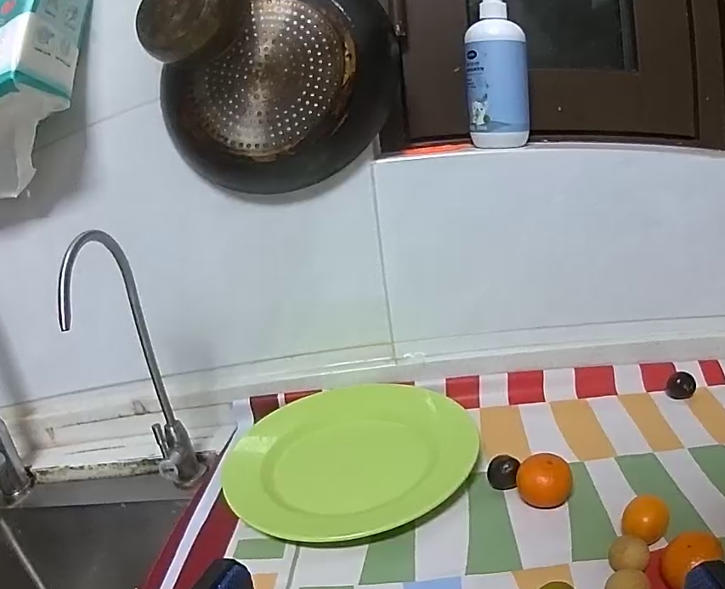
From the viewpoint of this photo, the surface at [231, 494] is 15.3 in away.
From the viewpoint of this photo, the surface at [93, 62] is 18.8 in away.
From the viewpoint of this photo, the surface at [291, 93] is 17.1 in away.
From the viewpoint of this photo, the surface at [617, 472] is 14.0 in away.
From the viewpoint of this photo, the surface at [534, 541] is 11.9 in away.
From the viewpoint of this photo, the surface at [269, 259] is 20.6 in away.
